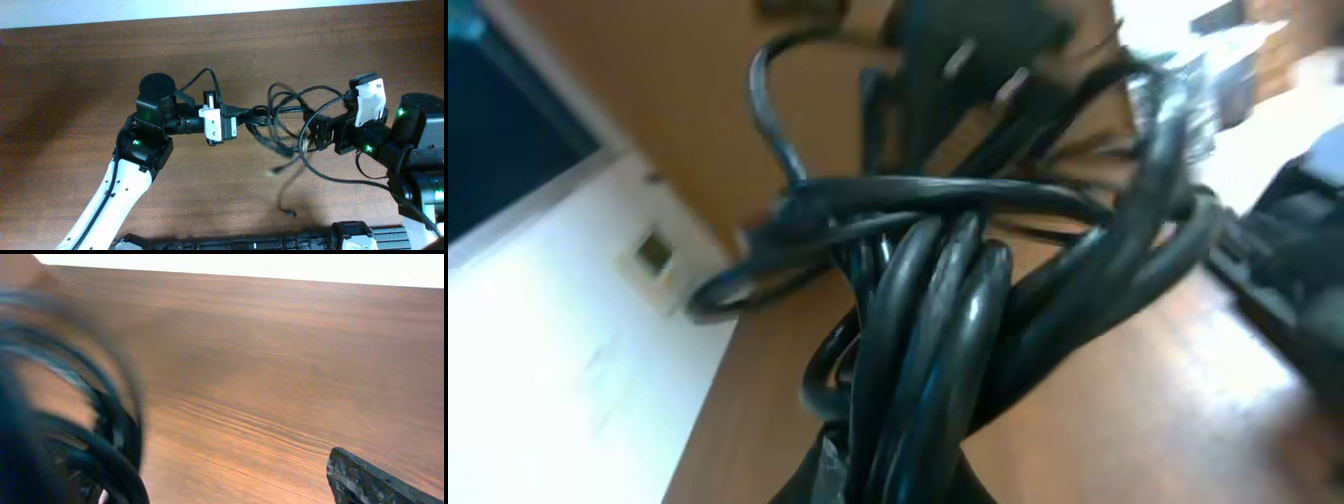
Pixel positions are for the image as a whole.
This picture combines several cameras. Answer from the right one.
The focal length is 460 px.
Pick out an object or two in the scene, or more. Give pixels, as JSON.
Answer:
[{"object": "cords", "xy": [931, 302]}]

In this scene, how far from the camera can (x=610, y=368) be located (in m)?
0.623

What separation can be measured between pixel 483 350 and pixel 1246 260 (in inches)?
31.70

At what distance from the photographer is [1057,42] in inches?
6.57

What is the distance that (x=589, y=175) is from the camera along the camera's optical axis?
2.493 ft

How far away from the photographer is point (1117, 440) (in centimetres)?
40.1

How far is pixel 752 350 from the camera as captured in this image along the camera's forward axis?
0.813 meters

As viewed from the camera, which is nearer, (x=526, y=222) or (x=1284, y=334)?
(x=1284, y=334)

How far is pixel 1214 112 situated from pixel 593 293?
251.1 centimetres

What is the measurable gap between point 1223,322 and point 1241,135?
2.112m

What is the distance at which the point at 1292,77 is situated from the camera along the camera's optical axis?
220.2 cm

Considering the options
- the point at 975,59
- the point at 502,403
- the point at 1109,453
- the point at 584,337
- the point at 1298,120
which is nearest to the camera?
the point at 975,59

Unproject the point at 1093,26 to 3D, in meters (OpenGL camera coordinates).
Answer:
(0.320, 0.369, -0.733)

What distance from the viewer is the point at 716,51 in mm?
763

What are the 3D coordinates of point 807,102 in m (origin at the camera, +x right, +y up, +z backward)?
(-0.161, 0.268, -0.811)

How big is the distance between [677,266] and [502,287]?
29.6cm

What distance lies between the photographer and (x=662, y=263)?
796 millimetres
